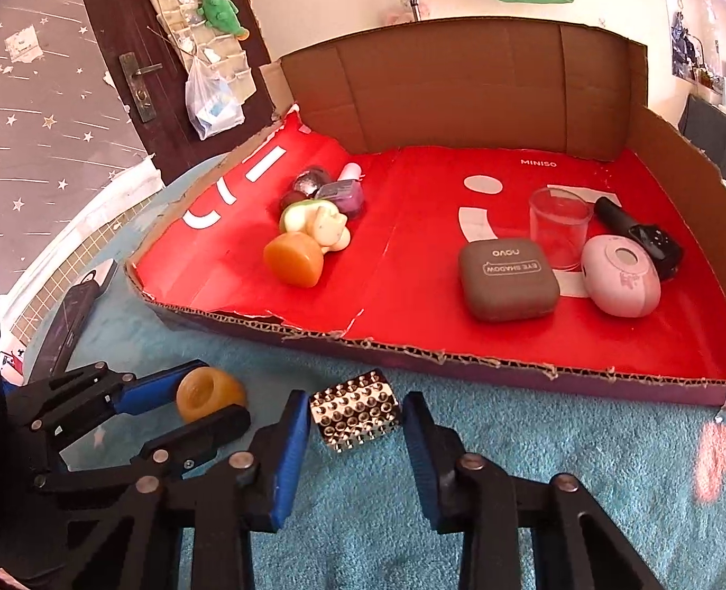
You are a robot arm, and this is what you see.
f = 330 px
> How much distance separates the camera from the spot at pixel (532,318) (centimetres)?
Roughly 14.5 cm
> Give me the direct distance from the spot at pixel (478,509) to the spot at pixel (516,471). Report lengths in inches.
Roughly 2.4 in
